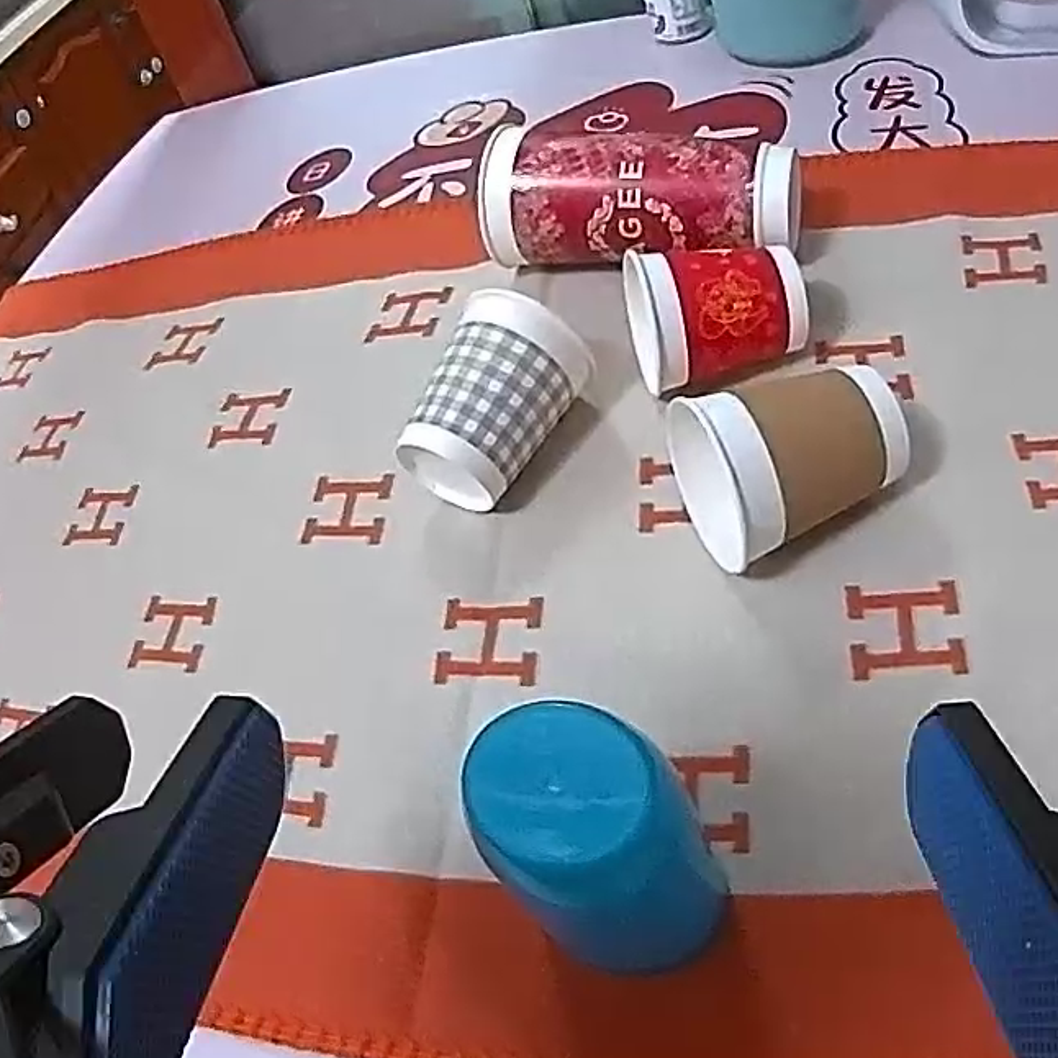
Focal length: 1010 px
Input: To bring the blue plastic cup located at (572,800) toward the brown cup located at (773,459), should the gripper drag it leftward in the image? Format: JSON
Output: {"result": "no"}
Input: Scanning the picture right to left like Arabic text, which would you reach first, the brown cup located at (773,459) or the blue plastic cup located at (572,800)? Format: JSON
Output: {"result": "the brown cup"}
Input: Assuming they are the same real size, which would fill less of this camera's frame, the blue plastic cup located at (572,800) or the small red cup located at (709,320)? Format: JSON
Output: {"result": "the small red cup"}
